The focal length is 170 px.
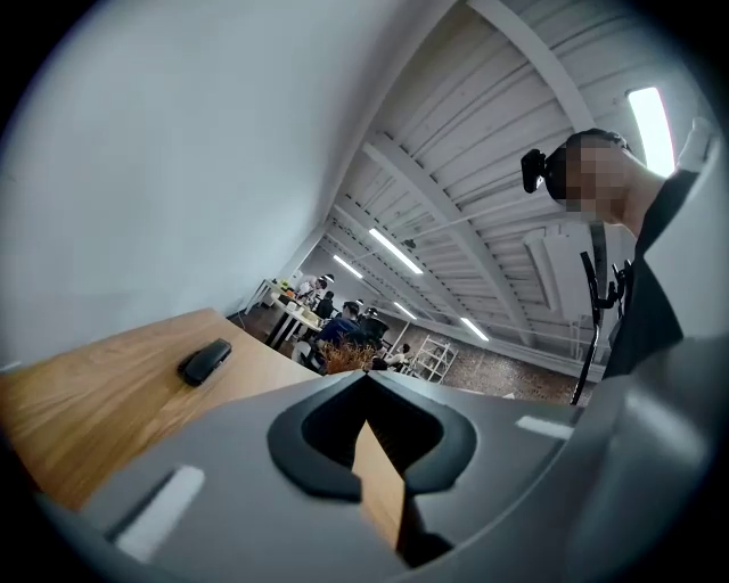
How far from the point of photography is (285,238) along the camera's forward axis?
2485mm

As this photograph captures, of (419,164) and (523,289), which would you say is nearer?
(419,164)

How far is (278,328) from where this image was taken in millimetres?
2096

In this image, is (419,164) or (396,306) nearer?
(419,164)

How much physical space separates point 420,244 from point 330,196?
2.025 meters

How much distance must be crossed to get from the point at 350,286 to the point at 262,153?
14.973 ft

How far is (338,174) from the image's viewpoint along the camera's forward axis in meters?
2.270

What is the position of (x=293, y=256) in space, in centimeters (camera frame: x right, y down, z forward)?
(-179.4, -83.6, 422.0)

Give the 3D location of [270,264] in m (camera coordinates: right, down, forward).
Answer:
(-1.557, -0.411, 2.686)

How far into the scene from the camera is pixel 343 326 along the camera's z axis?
5.836ft

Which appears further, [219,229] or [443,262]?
[443,262]

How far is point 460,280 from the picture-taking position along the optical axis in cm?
368.2

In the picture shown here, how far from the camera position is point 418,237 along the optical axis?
3.271m

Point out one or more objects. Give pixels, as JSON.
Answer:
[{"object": "telephone", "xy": [205, 360]}]

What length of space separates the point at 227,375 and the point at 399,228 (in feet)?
11.628

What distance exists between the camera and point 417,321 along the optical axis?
542.1cm

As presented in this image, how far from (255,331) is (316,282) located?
1.688m

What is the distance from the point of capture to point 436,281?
14.033 ft
